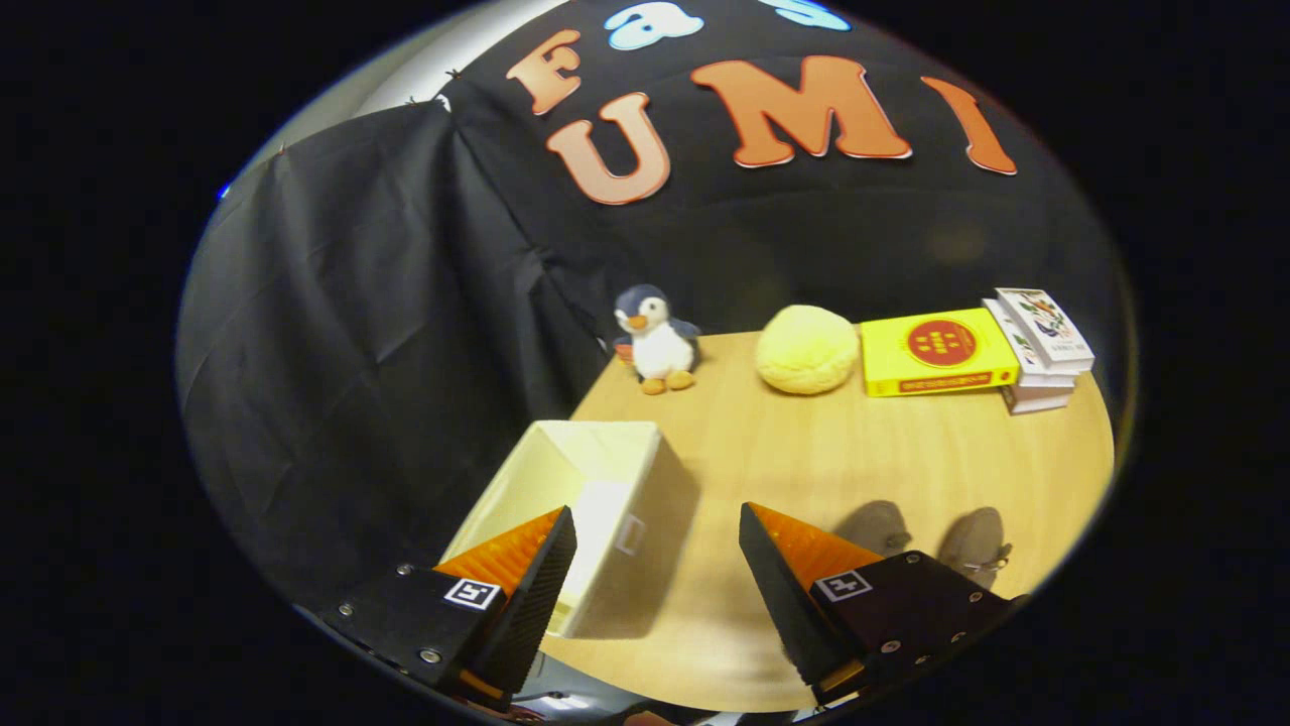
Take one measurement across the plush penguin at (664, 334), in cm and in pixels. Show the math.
Real size ≈ 14.3 cm
Edges: (629, 345), (696, 326)
Apparent size = √((696 - 629)² + (345 - 326)²) = 70 px
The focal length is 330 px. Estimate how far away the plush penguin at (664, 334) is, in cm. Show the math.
Depth = focal length · real size / apparent size = 330 · 14.3 / 70 = 67.4 cm
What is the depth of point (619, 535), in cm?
26.2
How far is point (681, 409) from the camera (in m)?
0.608
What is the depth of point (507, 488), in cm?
37.5
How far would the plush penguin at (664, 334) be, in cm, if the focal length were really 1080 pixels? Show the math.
Depth = focal length · real size / apparent size = 1080 · 14.3 / 70 = 220.6 cm
